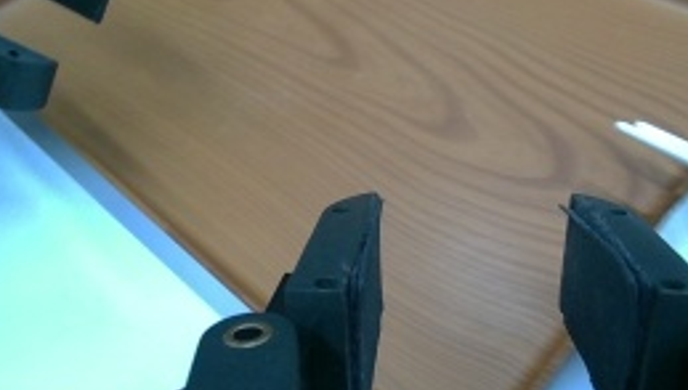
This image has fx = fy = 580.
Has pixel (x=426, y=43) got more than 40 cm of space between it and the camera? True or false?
false

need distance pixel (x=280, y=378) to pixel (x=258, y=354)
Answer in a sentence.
Going straight from pixel (x=280, y=378) to pixel (x=258, y=354) covers 0.6 cm.

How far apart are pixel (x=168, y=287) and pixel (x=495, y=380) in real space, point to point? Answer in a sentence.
The distance from pixel (x=168, y=287) to pixel (x=495, y=380) is 13.1 cm.

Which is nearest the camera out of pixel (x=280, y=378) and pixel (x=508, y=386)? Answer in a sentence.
Pixel (x=280, y=378) and pixel (x=508, y=386) differ in depth, and the closer of them is pixel (x=280, y=378).

